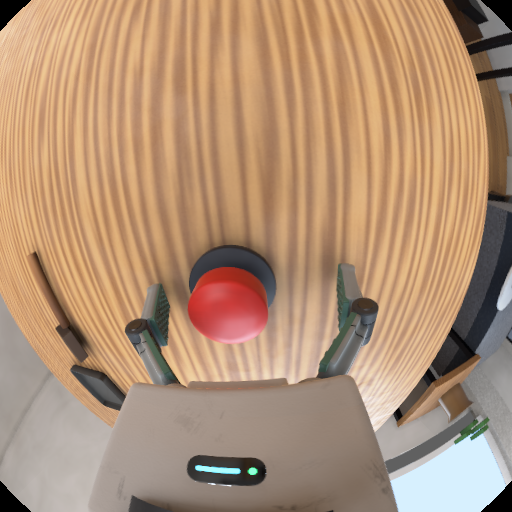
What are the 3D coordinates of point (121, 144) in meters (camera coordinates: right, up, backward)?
(-0.105, 0.087, -0.120)

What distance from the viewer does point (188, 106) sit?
0.11 metres

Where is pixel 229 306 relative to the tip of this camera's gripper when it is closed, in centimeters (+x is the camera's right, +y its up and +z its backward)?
(-1.0, -0.4, 4.2)

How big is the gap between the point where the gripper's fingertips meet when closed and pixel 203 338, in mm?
84

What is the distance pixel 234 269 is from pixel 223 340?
4.8cm

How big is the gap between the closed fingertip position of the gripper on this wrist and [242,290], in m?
0.04

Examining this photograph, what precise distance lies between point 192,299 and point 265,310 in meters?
0.04

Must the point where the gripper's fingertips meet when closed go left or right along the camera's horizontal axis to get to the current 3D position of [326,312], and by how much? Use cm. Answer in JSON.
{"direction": "right", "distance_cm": 7.2}

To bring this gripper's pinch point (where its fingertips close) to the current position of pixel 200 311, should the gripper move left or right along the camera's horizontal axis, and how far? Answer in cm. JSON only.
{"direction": "left", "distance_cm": 2.8}

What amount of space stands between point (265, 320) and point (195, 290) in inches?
1.85

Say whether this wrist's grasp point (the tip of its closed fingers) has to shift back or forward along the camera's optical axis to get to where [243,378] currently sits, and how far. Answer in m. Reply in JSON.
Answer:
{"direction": "forward", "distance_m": 0.064}

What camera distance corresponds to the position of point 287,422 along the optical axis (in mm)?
41

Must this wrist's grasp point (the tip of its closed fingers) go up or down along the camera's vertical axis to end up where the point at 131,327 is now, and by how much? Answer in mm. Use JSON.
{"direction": "down", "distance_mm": 18}

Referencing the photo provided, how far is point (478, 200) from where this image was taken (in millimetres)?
132

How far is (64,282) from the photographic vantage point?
0.17 meters

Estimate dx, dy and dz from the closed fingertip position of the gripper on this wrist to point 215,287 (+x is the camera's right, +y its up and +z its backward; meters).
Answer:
(-0.018, 0.007, 0.042)

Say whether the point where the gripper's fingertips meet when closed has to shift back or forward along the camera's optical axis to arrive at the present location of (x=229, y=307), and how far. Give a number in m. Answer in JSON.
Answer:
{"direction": "back", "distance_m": 0.042}

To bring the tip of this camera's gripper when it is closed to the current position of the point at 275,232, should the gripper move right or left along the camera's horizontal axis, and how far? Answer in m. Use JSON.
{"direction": "right", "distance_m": 0.020}

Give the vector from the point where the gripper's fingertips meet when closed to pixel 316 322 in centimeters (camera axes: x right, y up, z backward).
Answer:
(6.4, -4.0, -2.9)

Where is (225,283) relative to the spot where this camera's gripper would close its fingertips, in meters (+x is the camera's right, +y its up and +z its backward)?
(-0.012, 0.009, 0.042)
